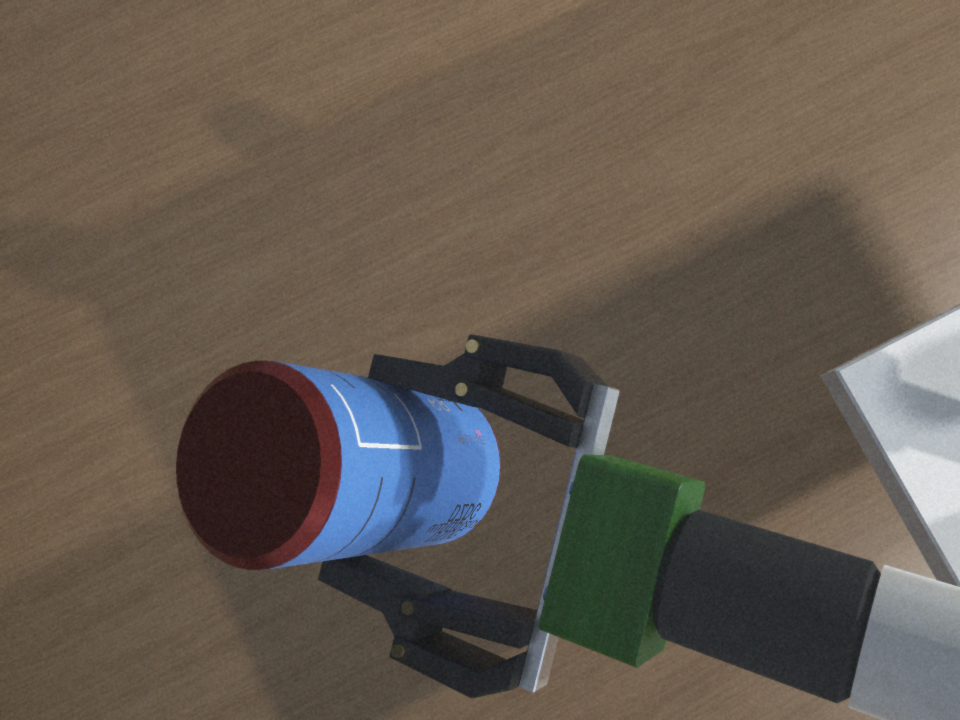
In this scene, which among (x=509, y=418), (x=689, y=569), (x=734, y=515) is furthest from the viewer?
(x=734, y=515)

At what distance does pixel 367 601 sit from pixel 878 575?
165 millimetres

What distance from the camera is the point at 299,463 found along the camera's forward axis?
0.27 m

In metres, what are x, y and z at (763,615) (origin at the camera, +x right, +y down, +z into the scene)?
(0.078, 0.070, 0.247)

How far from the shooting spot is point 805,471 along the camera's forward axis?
134.7 centimetres

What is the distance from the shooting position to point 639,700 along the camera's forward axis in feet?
4.24

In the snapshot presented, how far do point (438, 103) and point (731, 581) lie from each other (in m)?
1.28

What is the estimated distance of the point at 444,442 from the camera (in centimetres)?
33.2

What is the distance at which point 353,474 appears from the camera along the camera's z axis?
10.89 inches

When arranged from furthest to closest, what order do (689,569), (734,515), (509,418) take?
(734,515) > (509,418) > (689,569)

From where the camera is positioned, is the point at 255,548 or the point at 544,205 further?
the point at 544,205

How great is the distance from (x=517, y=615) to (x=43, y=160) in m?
1.37

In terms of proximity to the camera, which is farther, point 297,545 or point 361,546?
point 361,546

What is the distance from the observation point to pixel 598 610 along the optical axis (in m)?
0.27

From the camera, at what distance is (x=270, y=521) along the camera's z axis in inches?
10.80

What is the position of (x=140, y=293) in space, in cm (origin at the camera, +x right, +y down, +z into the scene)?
(-52.1, -10.2, 138.0)

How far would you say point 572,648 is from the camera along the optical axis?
130.3cm

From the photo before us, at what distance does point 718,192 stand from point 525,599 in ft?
2.28

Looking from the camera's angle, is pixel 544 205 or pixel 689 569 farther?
pixel 544 205

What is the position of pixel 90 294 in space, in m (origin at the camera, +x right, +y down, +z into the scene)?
(-0.597, -0.100, 1.379)

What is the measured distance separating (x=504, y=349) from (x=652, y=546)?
0.08 metres

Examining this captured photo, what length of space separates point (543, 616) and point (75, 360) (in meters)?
1.26

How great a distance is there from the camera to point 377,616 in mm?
1308
